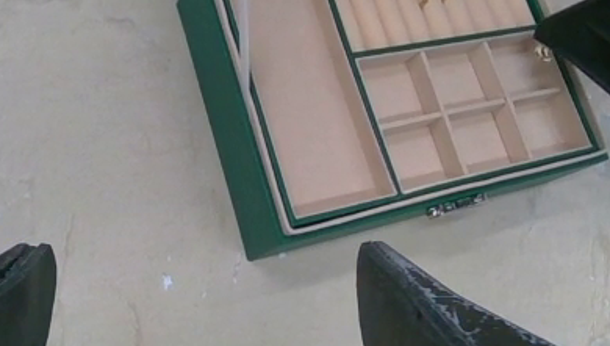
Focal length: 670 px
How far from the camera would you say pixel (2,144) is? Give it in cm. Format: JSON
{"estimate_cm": 36.1}
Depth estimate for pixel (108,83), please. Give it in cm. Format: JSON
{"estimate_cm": 39.3}
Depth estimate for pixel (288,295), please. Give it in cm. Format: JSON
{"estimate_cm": 39.9}
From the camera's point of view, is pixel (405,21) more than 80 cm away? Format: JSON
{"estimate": false}
